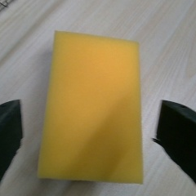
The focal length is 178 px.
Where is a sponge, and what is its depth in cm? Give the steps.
Pixel: (90, 107)
Opposite edges: (89, 180), (100, 36)
Apparent size = sqrt((100 - 89)**2 + (180 - 36)**2) = 144 px
True size ~ 10.3 cm
Distance from the camera = focal length * true size / apparent size = 178 * 10.3 / 144 = 12.7 cm
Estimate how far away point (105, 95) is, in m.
0.12
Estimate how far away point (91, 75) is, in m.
0.13
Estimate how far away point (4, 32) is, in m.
0.17
